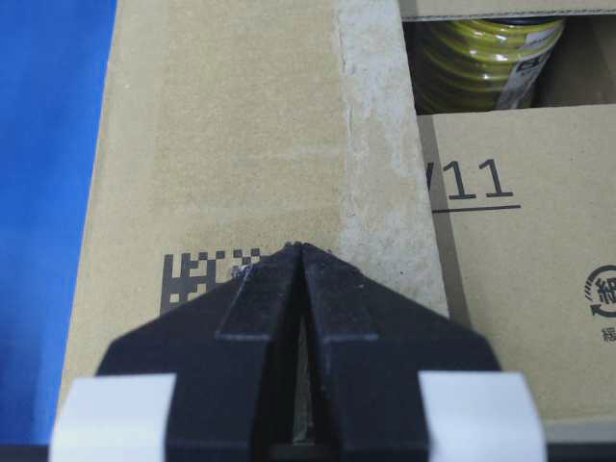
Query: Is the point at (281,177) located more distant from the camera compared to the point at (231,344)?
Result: yes
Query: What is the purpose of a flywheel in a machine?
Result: A flywheel stores rotational energy and helps to keep the speed of a machine steady.
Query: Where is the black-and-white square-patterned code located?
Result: The code is on the brown cardboard surface.
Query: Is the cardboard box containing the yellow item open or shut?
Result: Open
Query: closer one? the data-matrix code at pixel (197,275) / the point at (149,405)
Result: point at (149,405)
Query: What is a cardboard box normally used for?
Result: Storing or shipping goods
